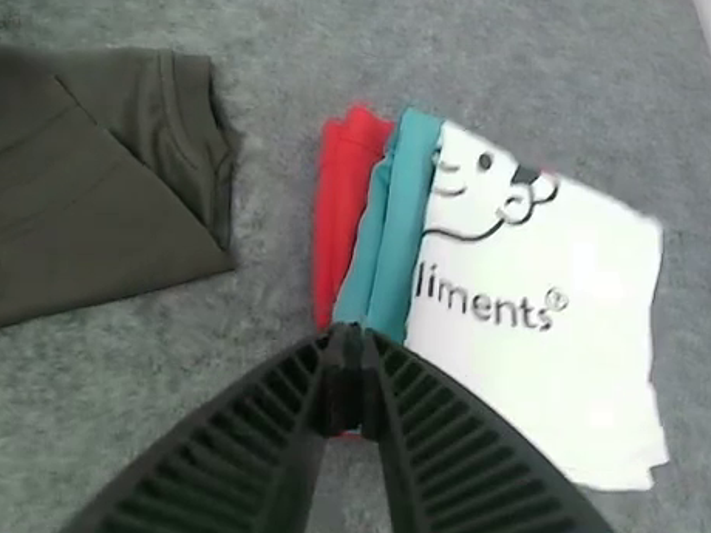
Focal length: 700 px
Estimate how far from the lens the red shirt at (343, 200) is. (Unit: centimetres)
36.5 centimetres
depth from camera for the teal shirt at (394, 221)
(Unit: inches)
13.8 inches
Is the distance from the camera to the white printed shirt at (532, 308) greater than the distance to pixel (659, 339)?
no
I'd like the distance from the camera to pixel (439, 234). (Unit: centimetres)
34.7 centimetres
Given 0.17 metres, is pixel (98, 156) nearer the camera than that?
no
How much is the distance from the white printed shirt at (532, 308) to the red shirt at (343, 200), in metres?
0.113 metres
